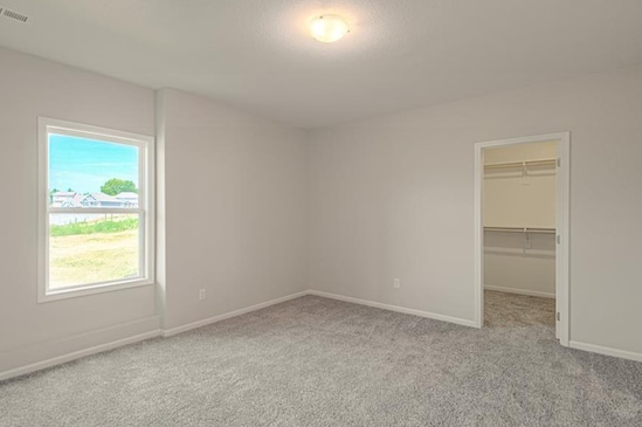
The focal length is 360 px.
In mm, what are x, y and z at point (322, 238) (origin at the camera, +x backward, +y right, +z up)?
(-5722, 18, -388)

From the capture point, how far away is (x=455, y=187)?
4.33m

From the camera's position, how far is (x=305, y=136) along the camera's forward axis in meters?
5.79

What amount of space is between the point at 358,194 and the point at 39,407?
4073mm

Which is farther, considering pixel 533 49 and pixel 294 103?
pixel 294 103

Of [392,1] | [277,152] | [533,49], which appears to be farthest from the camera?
[277,152]

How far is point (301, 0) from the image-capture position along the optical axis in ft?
7.34

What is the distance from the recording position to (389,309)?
16.1 ft

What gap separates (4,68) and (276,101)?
251 centimetres

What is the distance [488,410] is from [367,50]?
2.83 meters

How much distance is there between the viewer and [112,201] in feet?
12.1

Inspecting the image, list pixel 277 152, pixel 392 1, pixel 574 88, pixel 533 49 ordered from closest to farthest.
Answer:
pixel 392 1 → pixel 533 49 → pixel 574 88 → pixel 277 152

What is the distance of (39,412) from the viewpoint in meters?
2.41

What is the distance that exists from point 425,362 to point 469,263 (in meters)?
1.50

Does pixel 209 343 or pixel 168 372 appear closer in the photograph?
pixel 168 372

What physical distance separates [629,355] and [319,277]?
3.74m

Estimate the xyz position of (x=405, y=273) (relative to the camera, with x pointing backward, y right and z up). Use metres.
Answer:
(-4.79, 1.12, -0.79)

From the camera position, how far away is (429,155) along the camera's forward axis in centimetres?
453

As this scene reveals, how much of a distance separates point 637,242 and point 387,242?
8.53 ft

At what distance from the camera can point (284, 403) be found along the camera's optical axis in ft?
8.30

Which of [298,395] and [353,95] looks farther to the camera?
[353,95]

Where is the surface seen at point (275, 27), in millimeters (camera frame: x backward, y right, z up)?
(-2571, -332, 1356)

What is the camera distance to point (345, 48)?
115 inches
